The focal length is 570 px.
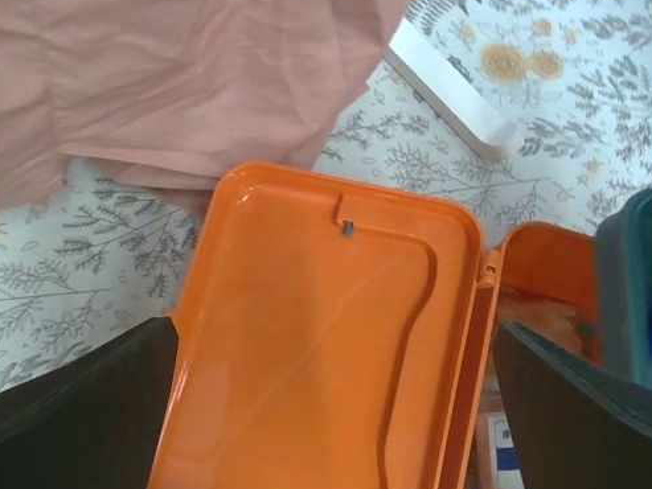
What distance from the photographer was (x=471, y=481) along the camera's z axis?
0.354 meters

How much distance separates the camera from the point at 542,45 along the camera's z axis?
19.75 inches

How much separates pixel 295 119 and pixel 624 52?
1.127 feet

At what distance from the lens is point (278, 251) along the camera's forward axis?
1.128ft

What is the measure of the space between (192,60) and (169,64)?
2.1 centimetres

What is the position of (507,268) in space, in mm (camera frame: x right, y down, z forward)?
(125, 17, 387)

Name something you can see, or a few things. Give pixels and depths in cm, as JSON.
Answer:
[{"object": "white strip", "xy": [451, 103], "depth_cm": 45.2}, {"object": "lid", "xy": [324, 362], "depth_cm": 32.3}]

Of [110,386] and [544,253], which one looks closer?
[110,386]

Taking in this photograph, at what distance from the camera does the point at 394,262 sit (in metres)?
0.337

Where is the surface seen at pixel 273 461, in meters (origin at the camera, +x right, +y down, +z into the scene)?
(-0.029, 0.118, 0.306)

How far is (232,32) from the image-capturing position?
0.990 feet

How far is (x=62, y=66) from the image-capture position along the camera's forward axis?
250mm

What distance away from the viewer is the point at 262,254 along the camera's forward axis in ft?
1.125

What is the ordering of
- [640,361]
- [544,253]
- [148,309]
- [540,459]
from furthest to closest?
[148,309], [544,253], [640,361], [540,459]

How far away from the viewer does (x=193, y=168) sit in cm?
36.6

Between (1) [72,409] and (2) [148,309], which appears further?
(2) [148,309]

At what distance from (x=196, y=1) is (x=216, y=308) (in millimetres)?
165

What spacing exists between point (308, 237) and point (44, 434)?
267 mm
